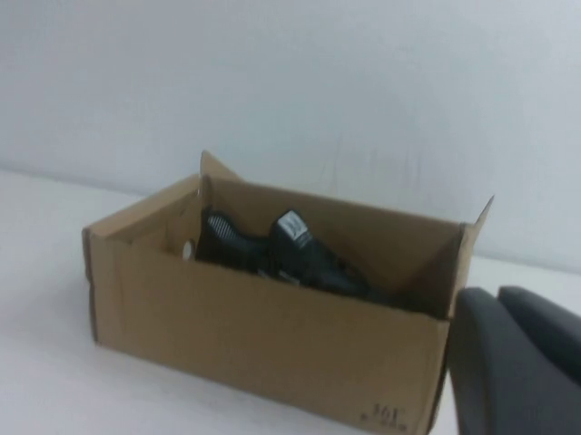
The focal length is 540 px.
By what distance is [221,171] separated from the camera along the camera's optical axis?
712 millimetres

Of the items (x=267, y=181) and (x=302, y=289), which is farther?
(x=267, y=181)

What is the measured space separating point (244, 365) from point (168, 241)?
188mm

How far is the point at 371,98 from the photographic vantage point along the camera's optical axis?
761mm

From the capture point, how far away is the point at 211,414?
0.458 meters

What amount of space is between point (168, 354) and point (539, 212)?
0.534 metres

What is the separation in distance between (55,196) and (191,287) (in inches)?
20.97

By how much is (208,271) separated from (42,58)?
0.644 meters

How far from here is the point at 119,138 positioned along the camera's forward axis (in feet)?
3.009

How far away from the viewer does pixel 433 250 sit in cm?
58.9

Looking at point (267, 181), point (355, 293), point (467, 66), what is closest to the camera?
point (355, 293)

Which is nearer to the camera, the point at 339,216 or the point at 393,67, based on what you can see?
the point at 339,216

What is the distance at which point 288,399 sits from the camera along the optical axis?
18.45 inches

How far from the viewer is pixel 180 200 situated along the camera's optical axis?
2.021 ft

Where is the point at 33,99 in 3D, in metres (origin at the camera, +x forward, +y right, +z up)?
(0.939, -0.425, 0.212)

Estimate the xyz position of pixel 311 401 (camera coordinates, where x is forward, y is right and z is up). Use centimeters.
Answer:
(46.0, 2.4, -14.9)

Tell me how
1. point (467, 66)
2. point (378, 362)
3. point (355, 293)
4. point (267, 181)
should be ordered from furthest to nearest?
point (267, 181) → point (467, 66) → point (355, 293) → point (378, 362)

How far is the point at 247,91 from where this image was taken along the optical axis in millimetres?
815

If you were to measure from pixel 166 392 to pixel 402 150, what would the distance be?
474 mm

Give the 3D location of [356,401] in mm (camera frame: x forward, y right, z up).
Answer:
(441, 59, -143)

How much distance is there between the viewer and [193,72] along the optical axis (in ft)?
2.726

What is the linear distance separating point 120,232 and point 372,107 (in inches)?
16.15

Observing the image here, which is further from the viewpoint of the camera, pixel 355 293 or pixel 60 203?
pixel 60 203
